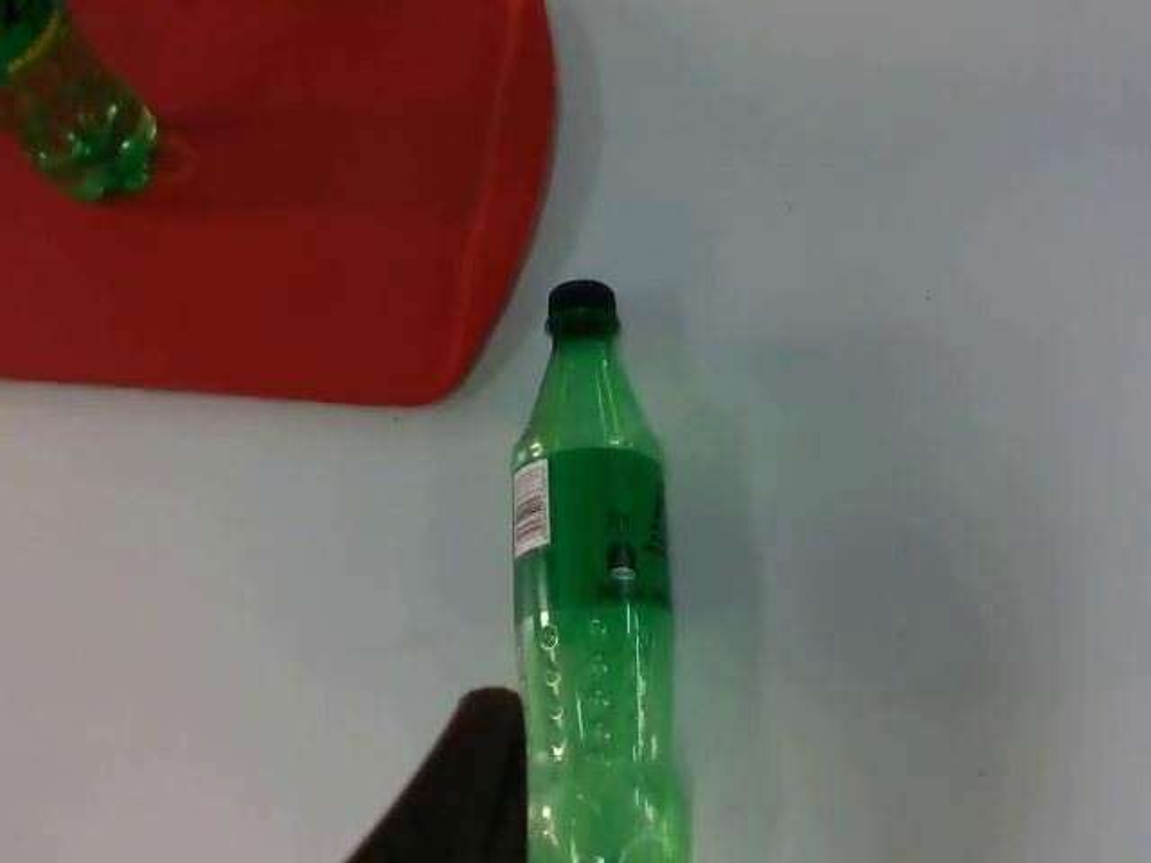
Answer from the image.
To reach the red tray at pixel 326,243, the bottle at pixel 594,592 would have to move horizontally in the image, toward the left.
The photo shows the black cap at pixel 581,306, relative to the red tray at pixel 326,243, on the right.
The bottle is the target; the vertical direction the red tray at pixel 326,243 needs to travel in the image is down.
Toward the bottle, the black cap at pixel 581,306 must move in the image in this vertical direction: down.
